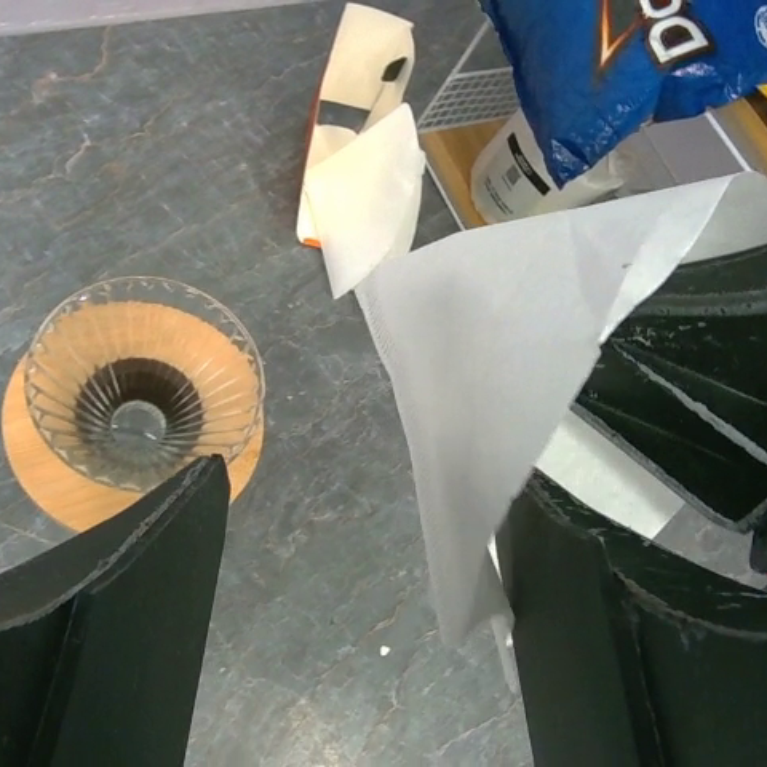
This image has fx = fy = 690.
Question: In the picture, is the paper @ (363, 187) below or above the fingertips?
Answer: above

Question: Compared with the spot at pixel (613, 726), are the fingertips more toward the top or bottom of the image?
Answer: top

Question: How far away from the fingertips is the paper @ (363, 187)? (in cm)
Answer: 43.7

